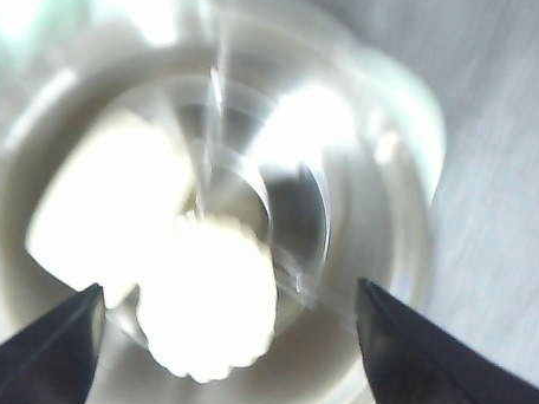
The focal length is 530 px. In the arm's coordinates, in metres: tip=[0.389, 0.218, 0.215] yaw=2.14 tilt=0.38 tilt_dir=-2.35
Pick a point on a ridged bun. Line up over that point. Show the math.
Ridged bun: at (205, 301)
Going straight down, the gripper lands at: (246, 253)
Error right in the image: about -0.015 m
Error up in the image: about -0.018 m
Image right, in the arm's axes = (cos(yaw), sin(yaw)) = (cos(2.14), sin(2.14)) = (-0.539, 0.842)
Image up, in the arm's axes = (-sin(yaw), cos(yaw)) = (-0.842, -0.539)
Move = error right * image right + error up * image up = -0.015 * (-0.539, 0.842) + (-0.018) * (-0.842, -0.539) = (0.023, -0.003) m
Goal = tip + move = (0.389, 0.218) + (0.023, -0.003) = (0.412, 0.215) m
Distance to move = sqrt(0.023^2 + (-0.003)^2) = 0.023 m
Lined up already (within 0.02 m)? 0.023 >= 0.02, so no
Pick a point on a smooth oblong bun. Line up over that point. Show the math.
Smooth oblong bun: at (108, 202)
Going straight down, the gripper lands at: (246, 253)
Error right in the image: about -0.047 m
Error up in the image: about 0.018 m
Image right, in the arm's axes = (cos(yaw), sin(yaw)) = (cos(2.14), sin(2.14)) = (-0.539, 0.842)
Image up, in the arm's axes = (-sin(yaw), cos(yaw)) = (-0.842, -0.539)
Move = error right * image right + error up * image up = -0.047 * (-0.539, 0.842) + 0.018 * (-0.842, -0.539) = (0.010, -0.049) m
Goal = tip + move = (0.389, 0.218) + (0.010, -0.049) = (0.399, 0.169) m
Distance to move = sqrt(0.010^2 + (-0.049)^2) = 0.050 m
Lined up already (within 0.02 m)? 0.050 >= 0.02, so no
